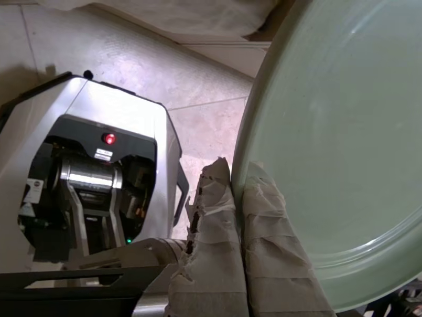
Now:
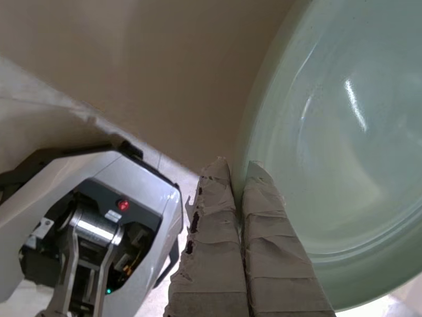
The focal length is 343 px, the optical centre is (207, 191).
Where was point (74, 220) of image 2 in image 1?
[64, 173]
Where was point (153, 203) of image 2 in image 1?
[141, 129]
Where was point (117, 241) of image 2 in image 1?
[118, 184]
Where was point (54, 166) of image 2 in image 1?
[18, 114]
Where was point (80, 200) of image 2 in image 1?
[64, 152]
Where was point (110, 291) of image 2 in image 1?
[130, 240]
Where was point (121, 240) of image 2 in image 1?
[122, 184]
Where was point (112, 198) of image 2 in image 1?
[95, 134]
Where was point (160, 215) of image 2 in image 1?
[153, 141]
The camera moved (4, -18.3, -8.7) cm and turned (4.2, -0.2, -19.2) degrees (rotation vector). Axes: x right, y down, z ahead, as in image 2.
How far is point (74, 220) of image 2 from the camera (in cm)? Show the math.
Same point in image 1: (64, 173)
Lens distortion: small
Corrected for the turn = (64, 173) rotated by (-4.2, 0.2, 19.2) degrees = (76, 152)
Parallax in y = 152 - 220 = -68 px
Pixels from centre = 152 - 191 = -39 px
Depth = (focal length * move down - pixels from centre * move ahead) / parallax = (343 * (-18.3) - (-39) * (-8.7)) / (-68) = (-6276.9 - 339.3) / (-68) = -6616.2 / (-68) = 97.3 cm
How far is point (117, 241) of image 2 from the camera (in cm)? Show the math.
Same point in image 1: (118, 184)
Lens distortion: small
Corrected for the turn = (118, 184) rotated by (-4.2, 0.2, 19.2) degrees = (122, 180)
Parallax in y = 180 - 241 = -61 px
Pixels from centre = 180 - 191 = -11 px
Depth = (focal length * move down - pixels from centre * move ahead) / parallax = (343 * (-18.3) - (-11) * (-8.7)) / (-61) = (-6276.9 - 95.7) / (-61) = -6372.6 / (-61) = 104.5 cm
